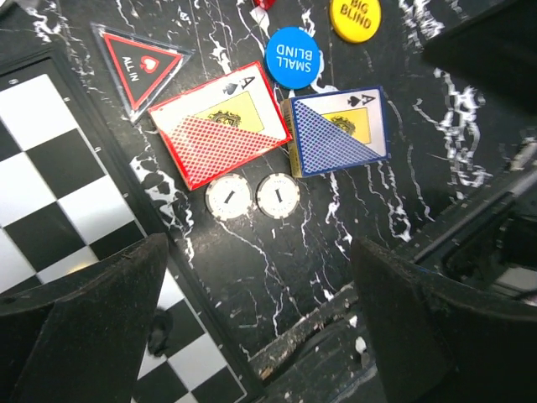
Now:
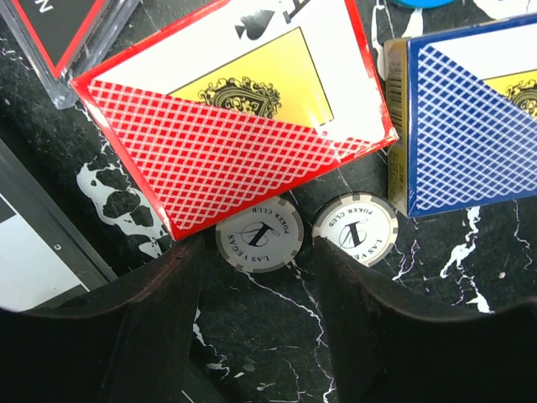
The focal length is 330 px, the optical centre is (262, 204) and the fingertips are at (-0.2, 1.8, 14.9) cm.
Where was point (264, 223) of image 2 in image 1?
[231, 190]
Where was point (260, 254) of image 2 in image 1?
[230, 209]
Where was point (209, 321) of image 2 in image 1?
[199, 260]
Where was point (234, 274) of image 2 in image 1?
[214, 224]
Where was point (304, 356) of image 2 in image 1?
[259, 285]
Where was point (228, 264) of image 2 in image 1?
[212, 216]
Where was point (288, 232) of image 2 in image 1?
[244, 195]
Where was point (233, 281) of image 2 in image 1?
[214, 229]
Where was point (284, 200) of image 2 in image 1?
[241, 176]
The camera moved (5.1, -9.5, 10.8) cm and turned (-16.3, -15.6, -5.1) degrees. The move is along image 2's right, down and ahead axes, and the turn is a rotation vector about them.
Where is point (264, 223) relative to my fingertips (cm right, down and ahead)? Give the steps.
In image 1: (231, 190)
Lens distortion: small
Without the rotation = (231, 190) rotated by (16.3, 15.6, 5.1) degrees = (329, 92)
Shift in y = 92 - 223 = -131 px
Pixels from centre = 92 - 204 = -112 px
Depth = (focal length · move down - pixels from centre · move ahead) / shift = (330 · (-9.5) - (-112) · 10.8) / (-131) = (-3135 - (-1209.6)) / (-131) = -1925.4 / (-131) = 14.7 cm
Right of the camera = (x - centre x) · depth / focal length = (264 - 262) · 14.7 / 330 = 0.1 cm
Down from the camera = (y - centre y) · depth / focal length = (223 - 204) · 14.7 / 330 = 0.8 cm
From the fingertips = (right, down, depth) - fingertips = (0.1, 0.8, 14.7) - (-0.2, 1.8, 14.9) = (0.3, -1.0, -0.2) cm
Between the fingers? maybe
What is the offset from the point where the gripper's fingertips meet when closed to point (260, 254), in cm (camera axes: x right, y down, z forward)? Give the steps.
In image 1: (230, 209)
Lens distortion: small
Without the rotation = (230, 209) rotated by (16.3, 15.6, 5.1) degrees = (326, 113)
Shift in y = 113 - 254 = -141 px
Pixels from centre = 113 - 204 = -91 px
Depth = (focal length · move down - pixels from centre · move ahead) / shift = (330 · (-9.5) - (-91) · 10.8) / (-141) = (-3135 - (-982.8)) / (-141) = -2152.2 / (-141) = 15.3 cm
Right of the camera = (x - centre x) · depth / focal length = (260 - 262) · 15.3 / 330 = -0.1 cm
Down from the camera = (y - centre y) · depth / focal length = (254 - 204) · 15.3 / 330 = 2.3 cm
From the fingertips = (right, down, depth) - fingertips = (-0.1, 2.3, 15.3) - (-0.2, 1.8, 14.9) = (0.1, 0.5, 0.4) cm
Between the fingers? yes
